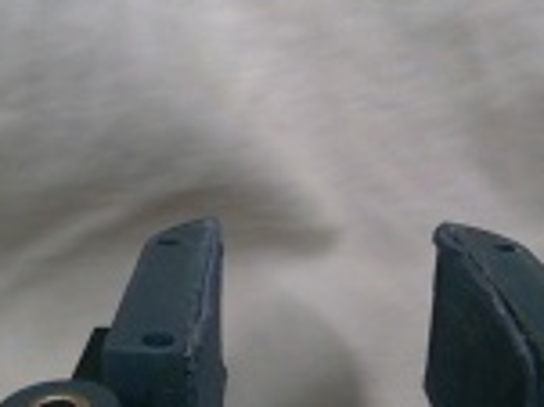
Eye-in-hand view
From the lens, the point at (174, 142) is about 17.5 cm away.
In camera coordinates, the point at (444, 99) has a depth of 18.7 cm.
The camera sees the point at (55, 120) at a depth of 17.1 cm.
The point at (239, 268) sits 17.2 cm from the camera.
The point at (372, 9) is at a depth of 19.4 cm.
